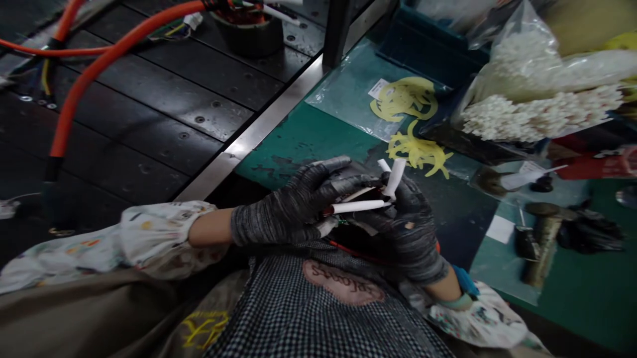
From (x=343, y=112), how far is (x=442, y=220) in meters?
0.351

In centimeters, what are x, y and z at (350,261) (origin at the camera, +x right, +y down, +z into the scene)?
(7.4, 23.6, 34.0)

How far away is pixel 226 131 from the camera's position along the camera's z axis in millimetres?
298

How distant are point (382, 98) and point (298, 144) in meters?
0.223

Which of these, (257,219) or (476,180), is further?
(476,180)

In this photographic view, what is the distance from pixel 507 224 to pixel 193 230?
56.3 centimetres

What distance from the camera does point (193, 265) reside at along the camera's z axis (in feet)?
0.612

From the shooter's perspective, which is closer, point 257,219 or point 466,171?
point 257,219

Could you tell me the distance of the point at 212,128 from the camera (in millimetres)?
298

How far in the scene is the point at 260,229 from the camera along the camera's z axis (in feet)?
0.548

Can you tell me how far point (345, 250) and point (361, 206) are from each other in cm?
27.5

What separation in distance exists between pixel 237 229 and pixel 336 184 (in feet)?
0.404

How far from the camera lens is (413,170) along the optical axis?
320mm

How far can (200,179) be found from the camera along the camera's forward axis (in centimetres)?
28.7

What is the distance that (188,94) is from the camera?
30.2 centimetres

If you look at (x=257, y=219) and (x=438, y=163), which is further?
(x=438, y=163)

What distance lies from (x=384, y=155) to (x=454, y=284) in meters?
0.269

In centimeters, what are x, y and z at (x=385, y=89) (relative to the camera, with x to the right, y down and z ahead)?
(14.8, -25.7, 33.2)

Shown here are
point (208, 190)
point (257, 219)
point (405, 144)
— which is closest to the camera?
point (257, 219)

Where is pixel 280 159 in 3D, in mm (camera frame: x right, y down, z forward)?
(-67, -51, 299)

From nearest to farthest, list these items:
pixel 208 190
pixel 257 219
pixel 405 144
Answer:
1. pixel 257 219
2. pixel 208 190
3. pixel 405 144

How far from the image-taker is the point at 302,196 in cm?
17.5

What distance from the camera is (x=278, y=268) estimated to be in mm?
209
